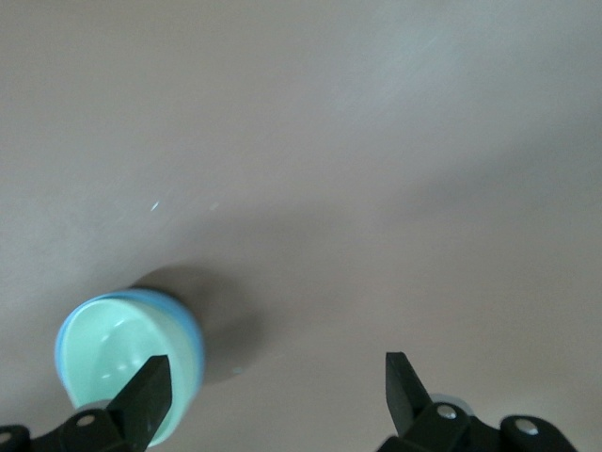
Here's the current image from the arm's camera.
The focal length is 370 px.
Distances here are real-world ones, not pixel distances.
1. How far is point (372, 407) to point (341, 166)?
About 0.253 meters
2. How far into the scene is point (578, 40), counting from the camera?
About 0.309 meters
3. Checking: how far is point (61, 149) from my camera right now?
About 0.340 meters
